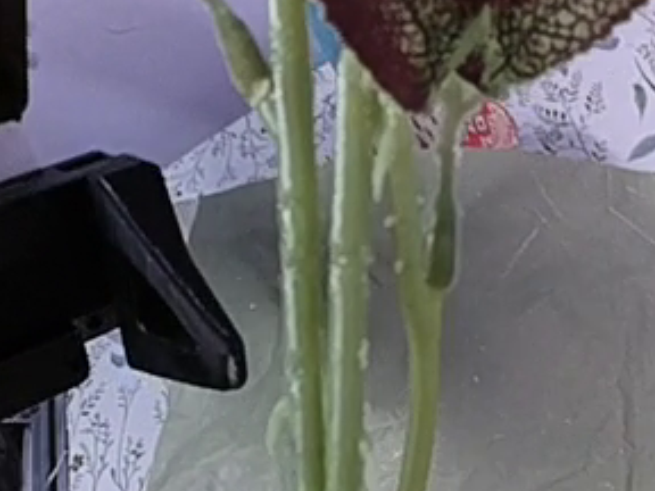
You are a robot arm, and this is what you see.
Prompt: Is the point at x=592, y=73 nearer to the camera than the point at x=189, y=39, or the other way round?
Response: The point at x=592, y=73

Prompt: the point at x=462, y=344 or the point at x=57, y=273 nearer to camera
Response: The point at x=57, y=273

Prompt: If I'm looking through this camera, how far away is the point at x=610, y=296? Round it.
Response: Around 37 centimetres

Prompt: Could you estimate how far the point at x=26, y=387 is from the camera? Round it.
Response: Around 23 centimetres

Prompt: How far does the camera sit from the point at x=378, y=48? Round it.
Response: Around 7 centimetres

Prompt: Distance of the point at x=592, y=73 relative to the point at x=610, y=296? Round it.
Response: Around 23 centimetres

Prompt: Please determine how far apart the point at x=462, y=344 and the point at x=26, y=387 are. Round it.
Response: Around 21 centimetres

